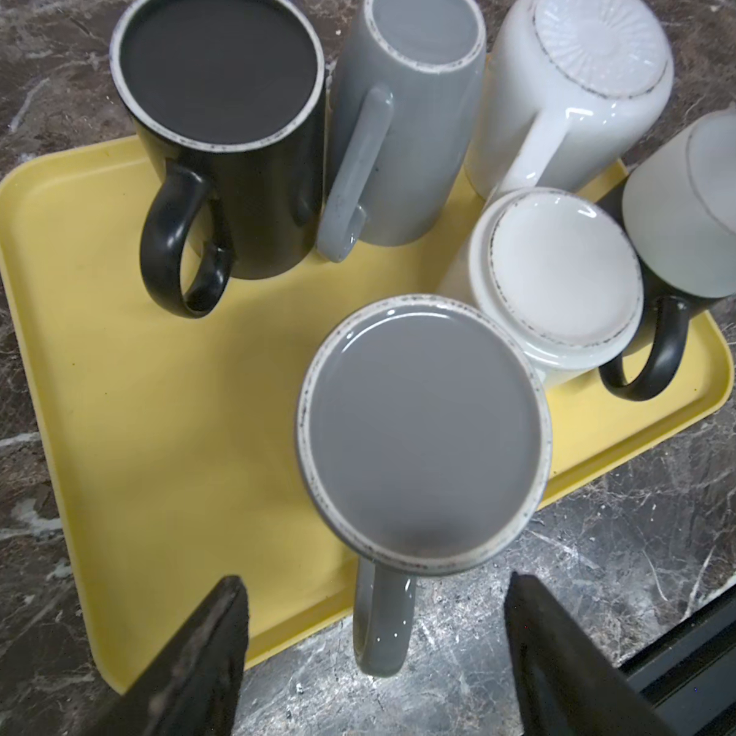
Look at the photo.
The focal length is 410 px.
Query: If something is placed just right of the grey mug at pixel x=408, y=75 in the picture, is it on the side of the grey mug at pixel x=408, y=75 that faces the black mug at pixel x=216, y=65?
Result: No.
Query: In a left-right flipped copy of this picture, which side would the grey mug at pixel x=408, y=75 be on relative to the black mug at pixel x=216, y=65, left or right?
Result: Left.
